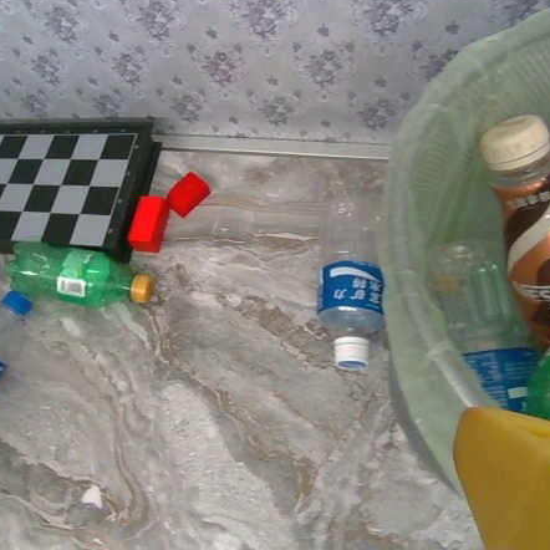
**Question:** Measuring horizontal pixel position from the image's left edge, is the brown coffee bottle at (x=549, y=245) nearer to that edge than the white-capped bottle at (x=350, y=295)?
**Answer:** No

**Question:** With fake shallow focus locked on the nearest part of the scene, which of the orange cap at (x=142, y=289) or the brown coffee bottle at (x=549, y=245) would look softer?
**Answer:** The orange cap

**Question:** If a bug swapped left and right in a detector, which object would it wrongly call the left one, the white-capped bottle at (x=350, y=295) or the brown coffee bottle at (x=549, y=245)?
**Answer:** The brown coffee bottle

**Question:** With sorted(objs, key=lambda o: -o.x), would the orange cap at (x=142, y=289) appear before or after a detection at the image's centre column?
**Answer:** After

